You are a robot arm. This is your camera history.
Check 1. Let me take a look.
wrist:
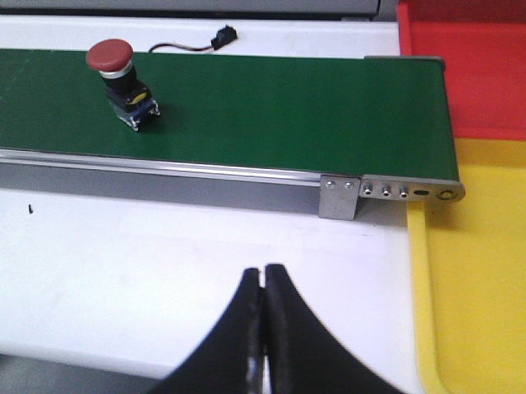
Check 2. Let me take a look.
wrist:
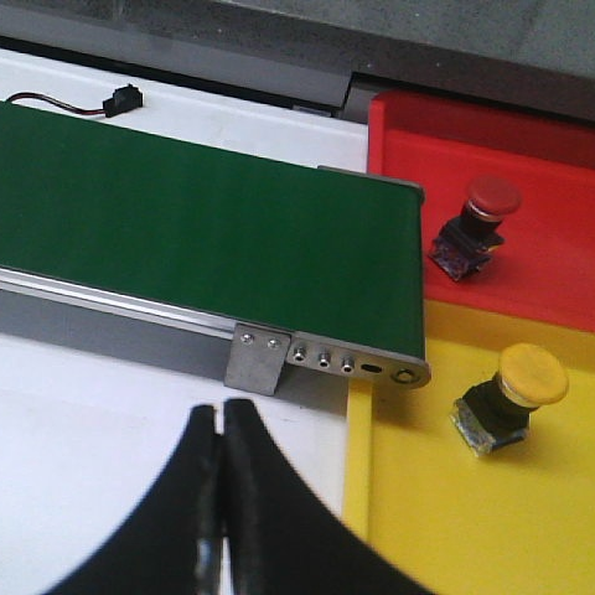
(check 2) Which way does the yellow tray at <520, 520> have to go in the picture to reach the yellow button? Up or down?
up
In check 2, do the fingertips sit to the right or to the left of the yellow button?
left
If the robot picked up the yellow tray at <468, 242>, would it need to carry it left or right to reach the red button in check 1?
left
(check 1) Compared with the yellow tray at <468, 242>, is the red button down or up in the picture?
up
